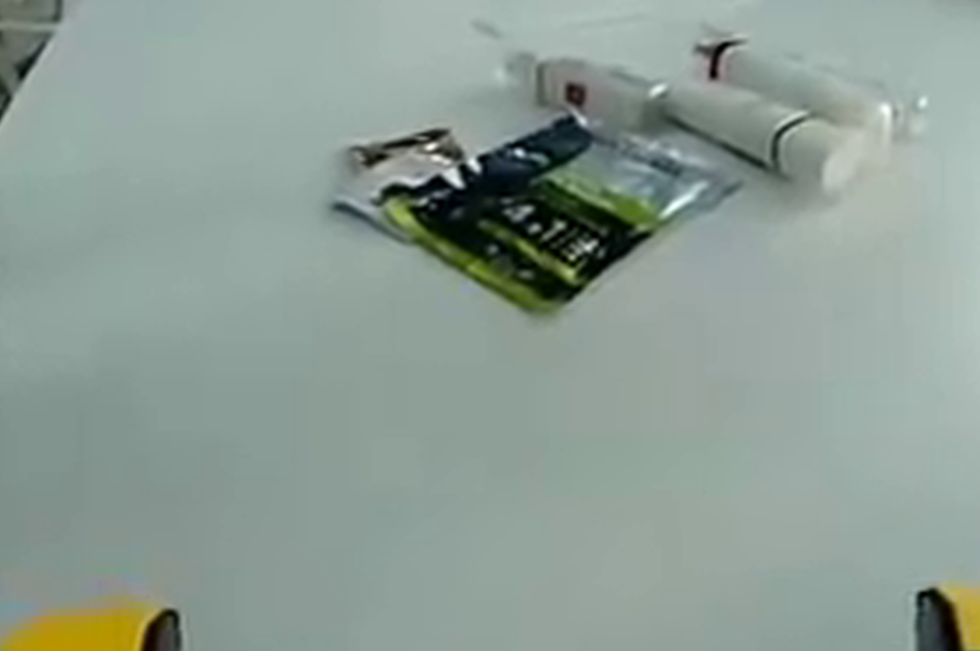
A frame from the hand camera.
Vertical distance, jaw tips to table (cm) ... 9.0
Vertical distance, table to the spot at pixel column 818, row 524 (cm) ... 0.0
